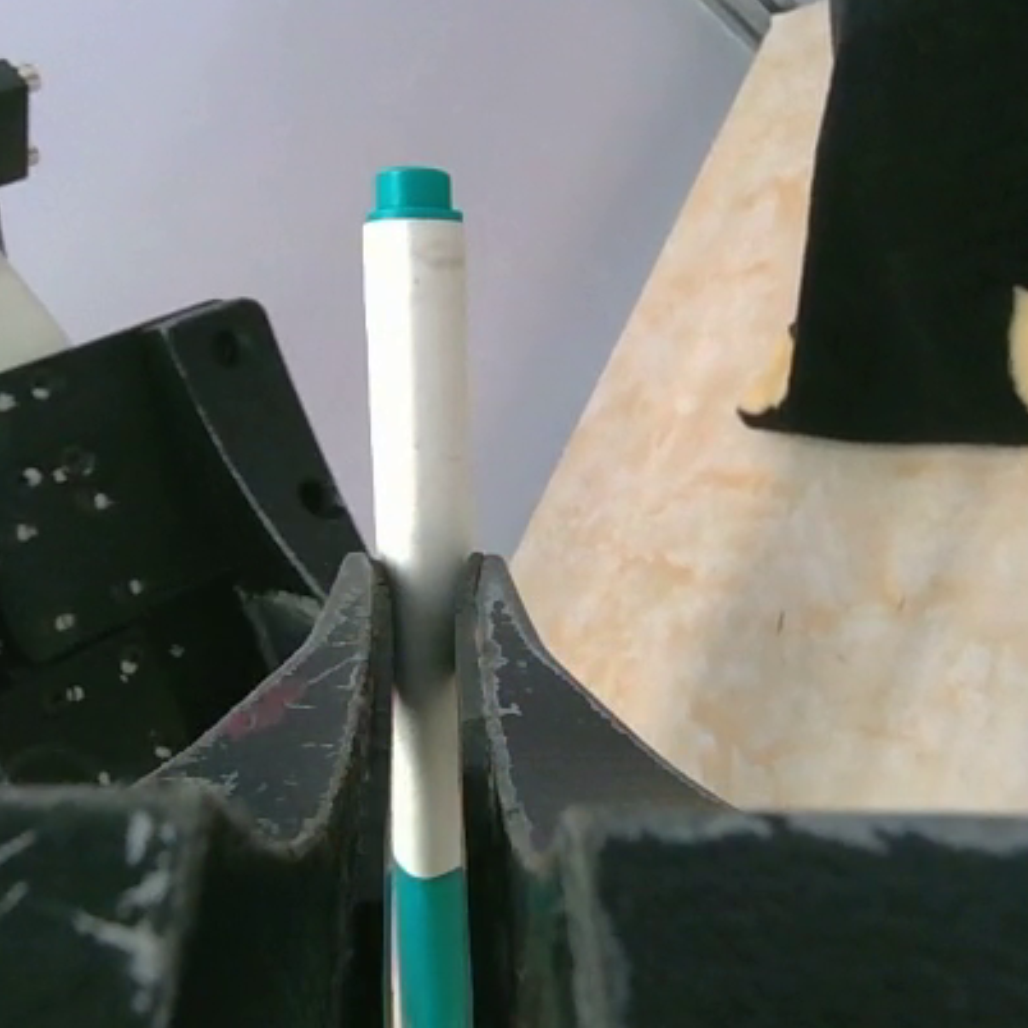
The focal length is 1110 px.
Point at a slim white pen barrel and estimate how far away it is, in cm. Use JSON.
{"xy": [410, 249], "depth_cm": 13.6}
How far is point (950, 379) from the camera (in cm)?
38.9
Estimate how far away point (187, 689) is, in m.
0.201
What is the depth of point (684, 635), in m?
0.501
